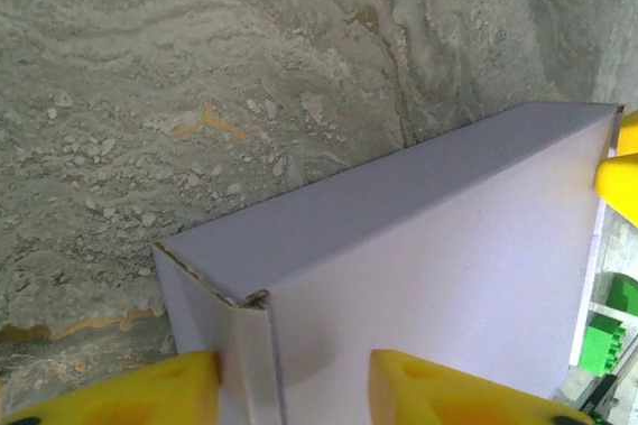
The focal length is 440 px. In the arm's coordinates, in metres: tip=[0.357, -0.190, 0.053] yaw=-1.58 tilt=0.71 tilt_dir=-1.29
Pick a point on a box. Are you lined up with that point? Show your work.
Box: at (442, 251)
Spot straight below the gripper: (293, 375)
Error right in the picture ≈ 0.051 m
Error up in the picture ≈ 0.016 m
Picture right, in the arm's axes = (cos(yaw), sin(yaw)) = (cos(-1.58), sin(-1.58)) = (-0.009, -1.000)
Picture up, in the arm's axes = (-sin(yaw), cos(yaw)) = (1.000, -0.009)
Move = error right × picture right + error up × picture up = 0.051 × (-0.009, -1.000) + 0.016 × (1.000, -0.009) = (0.016, -0.051) m
Target = tip + move = (0.357, -0.190) + (0.016, -0.051) = (0.373, -0.241) m
Length of the move = √(0.016² + (-0.051)²) = 0.053 m
Lined up (within 0.02 m)? 0.053 ≥ 0.02, so no
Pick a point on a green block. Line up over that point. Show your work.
Green block: at (603, 333)
Spot straight below the gripper: (293, 375)
Error right in the picture ≈ 0.400 m
Error up in the picture ≈ -0.157 m (measured parallel to the ground, though from here the point appears above the landing spot)
Picture right, in the arm's axes = (cos(yaw), sin(yaw)) = (cos(-1.58), sin(-1.58)) = (-0.009, -1.000)
Picture up, in the arm's axes = (-sin(yaw), cos(yaw)) = (1.000, -0.009)
Move = error right × picture right + error up × picture up = 0.400 × (-0.009, -1.000) + (-0.157) × (1.000, -0.009) = (-0.161, -0.399) m
Target = tip + move = (0.357, -0.190) + (-0.161, -0.399) = (0.196, -0.589) m
Length of the move = √((-0.161)² + (-0.399)²) = 0.430 m
Already lined up (within 0.02 m)? 0.430 ≥ 0.02, so no
